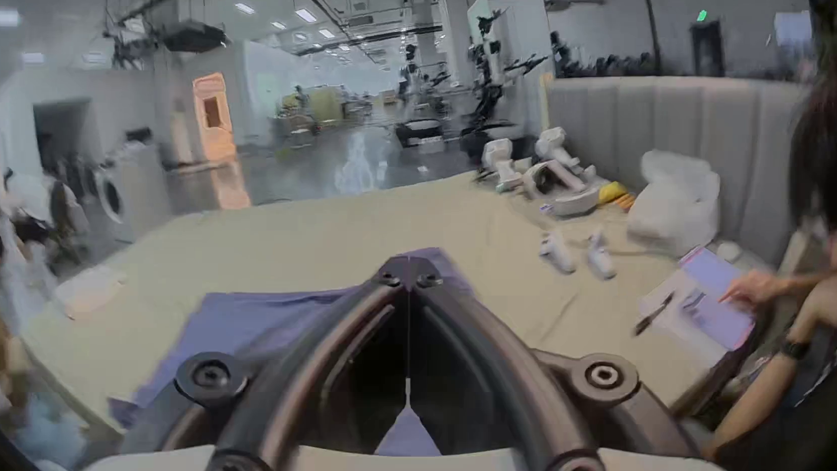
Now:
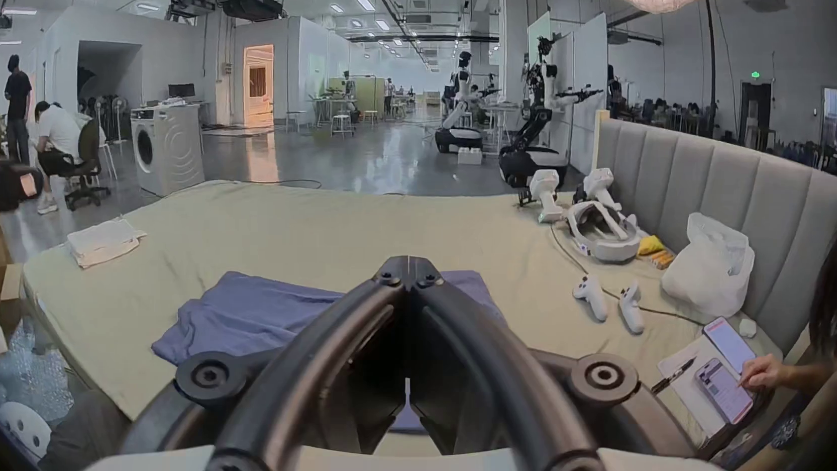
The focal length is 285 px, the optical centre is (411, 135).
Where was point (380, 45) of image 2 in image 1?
[328, 54]
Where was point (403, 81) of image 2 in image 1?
[356, 85]
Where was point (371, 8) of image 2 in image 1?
[312, 19]
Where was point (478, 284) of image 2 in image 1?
[443, 259]
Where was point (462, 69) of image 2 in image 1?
[410, 61]
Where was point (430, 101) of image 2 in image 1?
[387, 100]
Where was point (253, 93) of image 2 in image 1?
[209, 124]
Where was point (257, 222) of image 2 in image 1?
[230, 245]
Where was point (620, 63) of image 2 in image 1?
[566, 29]
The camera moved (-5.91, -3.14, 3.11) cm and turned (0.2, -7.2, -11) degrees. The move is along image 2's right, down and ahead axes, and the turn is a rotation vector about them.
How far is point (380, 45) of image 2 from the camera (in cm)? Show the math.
In image 1: (328, 54)
Lens distortion: small
With the camera's turn undone = (328, 54) rotated by (-0.2, 7.2, 11) degrees = (382, 46)
Shift in x = 382 - 380 = 2 px, too small to triangulate
Depth by eye ≈ 763.8 cm
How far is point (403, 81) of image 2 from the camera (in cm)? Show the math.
In image 1: (356, 85)
Lens distortion: small
With the camera's turn undone = (356, 85) rotated by (-0.2, 7.2, 11) degrees = (402, 81)
Shift in x = 402 - 403 = -1 px, too small to triangulate
Depth by eye ≈ 769.6 cm
